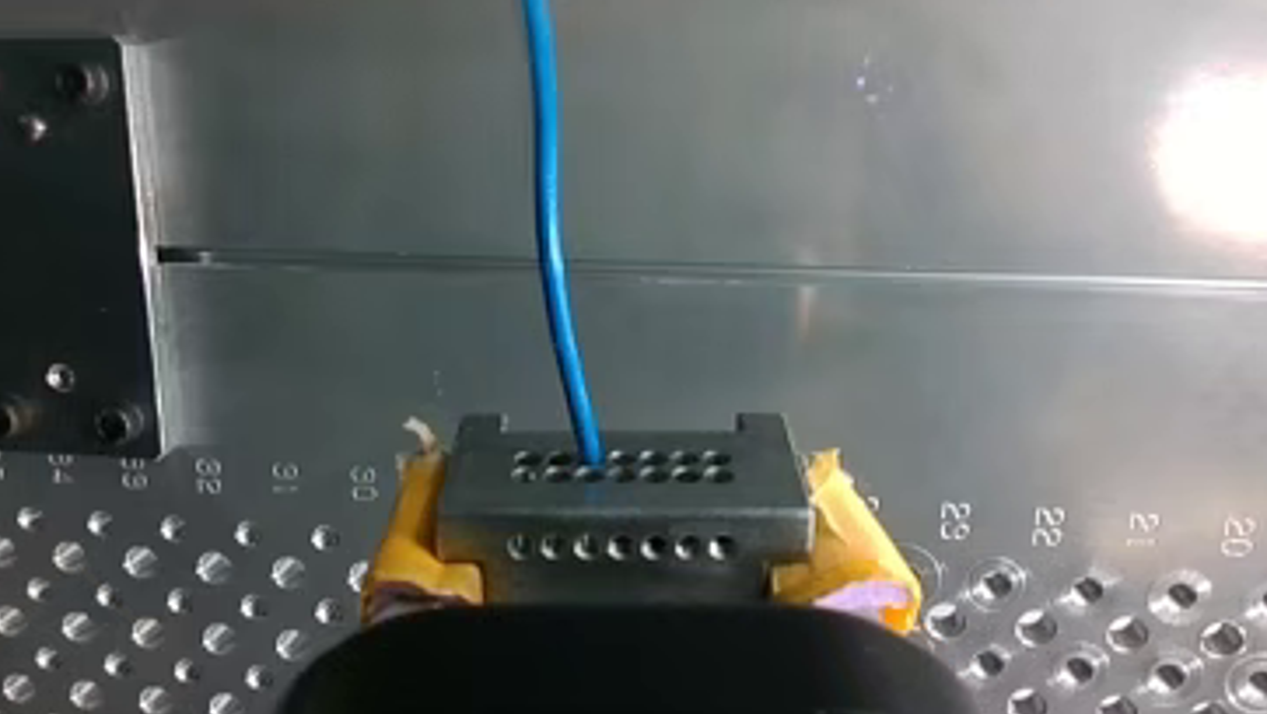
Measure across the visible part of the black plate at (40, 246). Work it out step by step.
Real size: about 9.8 cm
Edge pixels: (22, 41), (64, 452)
Size in the image = sqrt((64 - 22)^2 + (452 - 41)^2) = 413 px
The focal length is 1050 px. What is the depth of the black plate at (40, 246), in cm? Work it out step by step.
Depth = focal length * real size / size in the image = 1050 * 9.8 / 413 = 24.9 cm
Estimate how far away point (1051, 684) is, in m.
0.245
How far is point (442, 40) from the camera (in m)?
0.230
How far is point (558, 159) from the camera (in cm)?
23.3
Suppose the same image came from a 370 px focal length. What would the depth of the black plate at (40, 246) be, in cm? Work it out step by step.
Depth = focal length * real size / size in the image = 370 * 9.8 / 413 = 8.8 cm
